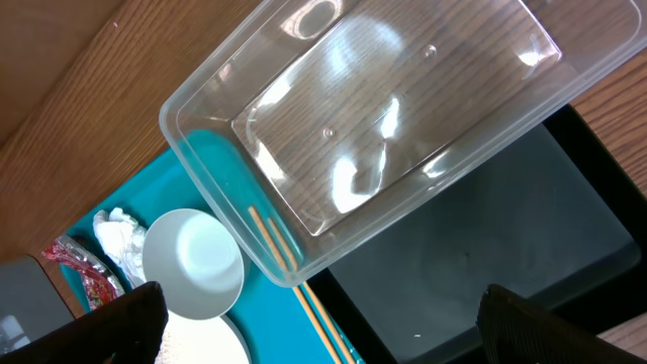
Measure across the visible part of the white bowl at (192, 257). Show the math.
Actual span ≈ 12.4 cm
Edge pixels: (159, 217), (227, 309)
Span in the image = √((227 - 159)² + (309 - 217)²) = 114 px
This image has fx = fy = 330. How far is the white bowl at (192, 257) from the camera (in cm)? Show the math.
Distance from the camera = focal length × actual span / span in the image = 330 × 12.4 / 114 = 35.9 cm
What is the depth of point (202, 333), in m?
0.395
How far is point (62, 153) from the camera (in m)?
0.426
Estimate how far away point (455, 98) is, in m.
0.308
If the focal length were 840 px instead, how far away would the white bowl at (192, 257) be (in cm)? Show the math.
Distance from the camera = focal length × actual span / span in the image = 840 × 12.4 / 114 = 91.4 cm
